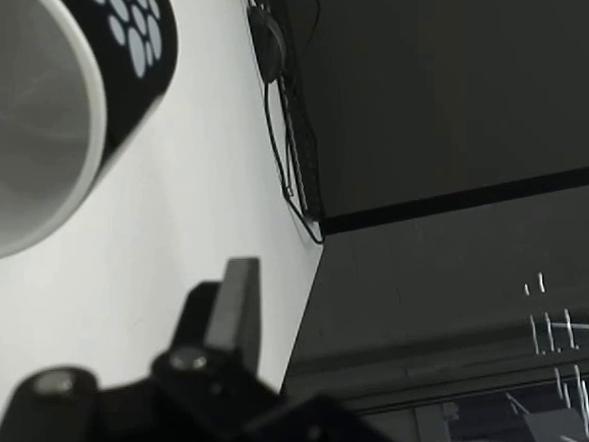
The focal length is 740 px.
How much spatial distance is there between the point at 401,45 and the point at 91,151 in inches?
47.08

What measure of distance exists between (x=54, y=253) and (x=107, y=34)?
0.487 feet

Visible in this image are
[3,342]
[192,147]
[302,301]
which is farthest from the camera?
[302,301]

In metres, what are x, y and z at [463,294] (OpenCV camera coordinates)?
(0.797, 0.343, 3.495)

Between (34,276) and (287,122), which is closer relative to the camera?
(34,276)

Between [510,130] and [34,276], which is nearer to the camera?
[34,276]

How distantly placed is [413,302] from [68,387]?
3486 millimetres

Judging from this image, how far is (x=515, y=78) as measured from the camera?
52.26 inches

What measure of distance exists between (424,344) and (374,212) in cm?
231.4

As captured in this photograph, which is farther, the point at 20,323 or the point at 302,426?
the point at 20,323

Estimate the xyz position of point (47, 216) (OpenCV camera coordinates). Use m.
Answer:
(-0.062, -0.001, 0.189)

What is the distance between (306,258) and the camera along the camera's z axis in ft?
3.540

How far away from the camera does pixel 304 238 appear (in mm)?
1098

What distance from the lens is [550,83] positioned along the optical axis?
1329mm

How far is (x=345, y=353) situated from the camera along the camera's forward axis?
11.901 ft

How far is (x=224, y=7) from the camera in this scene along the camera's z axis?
2.705 feet

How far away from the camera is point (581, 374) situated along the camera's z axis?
356.3 cm

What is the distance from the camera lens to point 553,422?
3352mm

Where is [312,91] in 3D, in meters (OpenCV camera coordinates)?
(0.033, -0.234, 1.338)

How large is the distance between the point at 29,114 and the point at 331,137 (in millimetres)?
1121

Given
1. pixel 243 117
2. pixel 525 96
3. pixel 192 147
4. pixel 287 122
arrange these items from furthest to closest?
1. pixel 525 96
2. pixel 287 122
3. pixel 243 117
4. pixel 192 147

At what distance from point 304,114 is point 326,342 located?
2.472 m

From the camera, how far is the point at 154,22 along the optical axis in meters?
0.224
